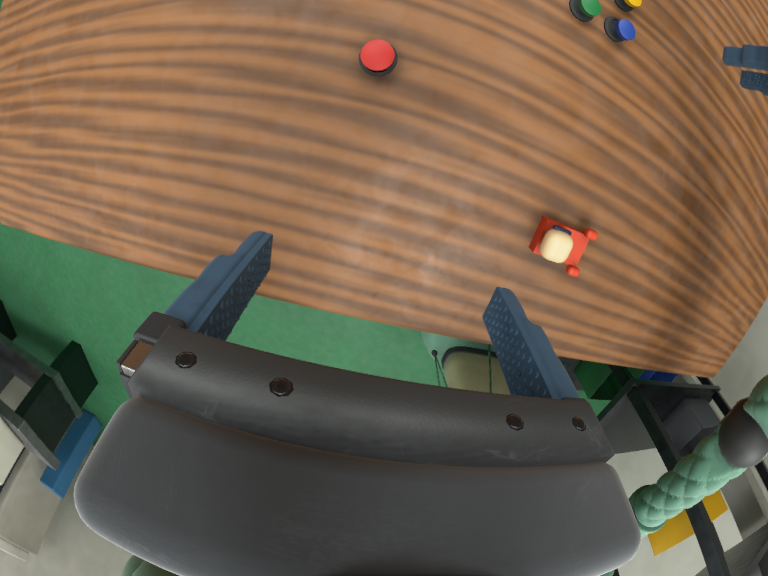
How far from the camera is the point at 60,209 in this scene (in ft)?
1.217

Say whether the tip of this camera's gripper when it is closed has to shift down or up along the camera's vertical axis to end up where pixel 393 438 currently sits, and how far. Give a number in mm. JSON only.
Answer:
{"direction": "down", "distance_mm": 32}

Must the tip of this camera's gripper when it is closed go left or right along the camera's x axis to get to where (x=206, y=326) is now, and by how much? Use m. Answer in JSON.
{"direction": "left", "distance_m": 0.053}

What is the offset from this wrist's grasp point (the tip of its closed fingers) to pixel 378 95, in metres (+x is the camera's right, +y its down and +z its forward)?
(-0.007, -0.215, 0.167)

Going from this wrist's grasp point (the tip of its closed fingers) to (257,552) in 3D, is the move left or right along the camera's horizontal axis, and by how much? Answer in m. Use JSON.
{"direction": "left", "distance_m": 0.017}

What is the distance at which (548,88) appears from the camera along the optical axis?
0.990ft

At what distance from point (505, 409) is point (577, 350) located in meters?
0.571

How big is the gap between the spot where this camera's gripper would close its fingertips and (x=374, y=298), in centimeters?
31.0

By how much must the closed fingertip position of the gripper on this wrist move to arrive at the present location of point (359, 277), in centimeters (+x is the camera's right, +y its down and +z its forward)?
(-3.4, -1.0, 29.1)

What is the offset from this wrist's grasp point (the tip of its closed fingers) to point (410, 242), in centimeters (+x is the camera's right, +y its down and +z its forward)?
(3.5, -5.5, 26.3)

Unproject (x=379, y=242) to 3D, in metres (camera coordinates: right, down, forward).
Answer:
(-0.006, -0.060, 0.416)

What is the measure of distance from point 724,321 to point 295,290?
1.030 metres

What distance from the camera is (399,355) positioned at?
1.660 metres

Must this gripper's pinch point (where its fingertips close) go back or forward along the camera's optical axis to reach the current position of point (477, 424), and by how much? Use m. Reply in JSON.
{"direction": "back", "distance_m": 0.092}

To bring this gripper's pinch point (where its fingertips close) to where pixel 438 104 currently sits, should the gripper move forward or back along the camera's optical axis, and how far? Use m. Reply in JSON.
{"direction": "forward", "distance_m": 0.171}

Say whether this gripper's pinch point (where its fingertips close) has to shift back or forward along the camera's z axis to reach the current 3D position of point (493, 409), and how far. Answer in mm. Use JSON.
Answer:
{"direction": "back", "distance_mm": 87}

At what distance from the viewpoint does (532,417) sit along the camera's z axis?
0.065 meters

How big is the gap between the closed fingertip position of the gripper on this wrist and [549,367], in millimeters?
85

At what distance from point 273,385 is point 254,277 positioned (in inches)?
3.08

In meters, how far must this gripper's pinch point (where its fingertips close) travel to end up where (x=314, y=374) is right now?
0.094
